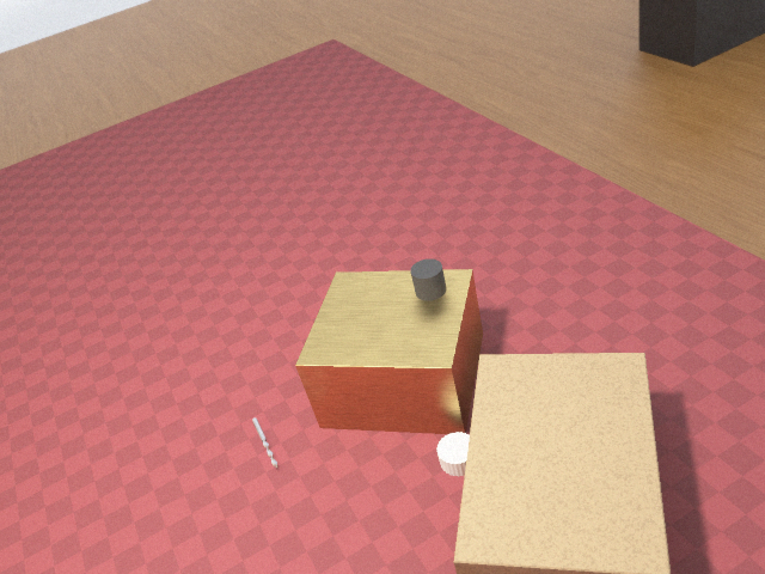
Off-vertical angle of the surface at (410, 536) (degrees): 90
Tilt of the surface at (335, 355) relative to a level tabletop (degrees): 0
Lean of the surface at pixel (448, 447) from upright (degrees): 90
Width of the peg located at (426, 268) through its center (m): 0.03
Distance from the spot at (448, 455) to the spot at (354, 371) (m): 0.10
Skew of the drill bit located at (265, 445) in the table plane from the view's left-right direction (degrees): 64
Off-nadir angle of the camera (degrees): 53
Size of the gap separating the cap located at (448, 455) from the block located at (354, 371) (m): 0.01
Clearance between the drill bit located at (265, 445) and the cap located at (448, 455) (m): 0.13
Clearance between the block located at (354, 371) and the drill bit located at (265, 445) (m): 0.04
